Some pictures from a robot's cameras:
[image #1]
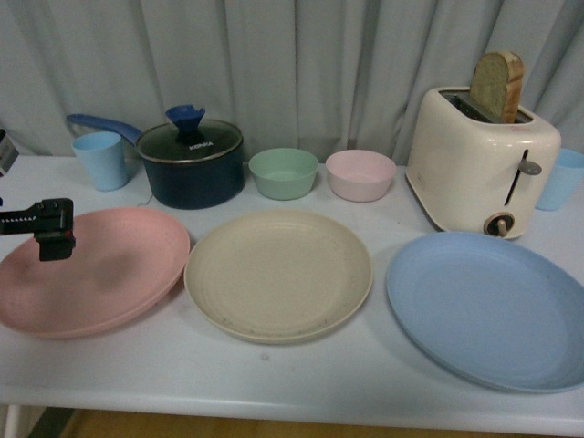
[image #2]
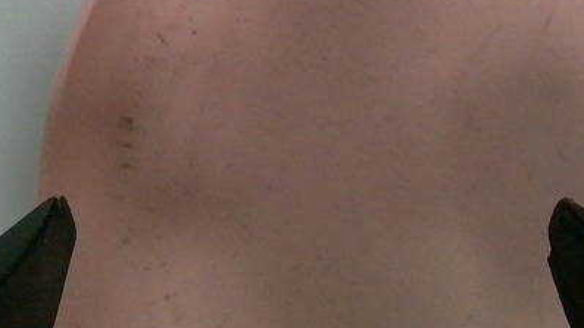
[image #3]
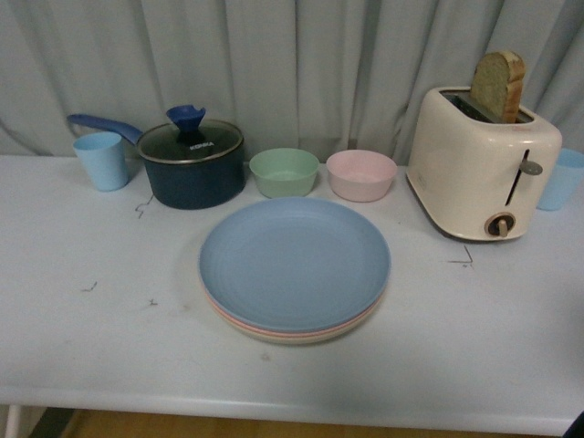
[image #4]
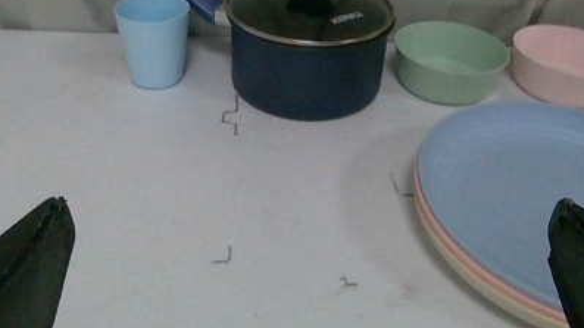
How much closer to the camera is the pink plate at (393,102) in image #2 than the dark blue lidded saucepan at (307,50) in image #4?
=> 36.8 centimetres
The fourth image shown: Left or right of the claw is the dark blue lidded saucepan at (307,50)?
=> right
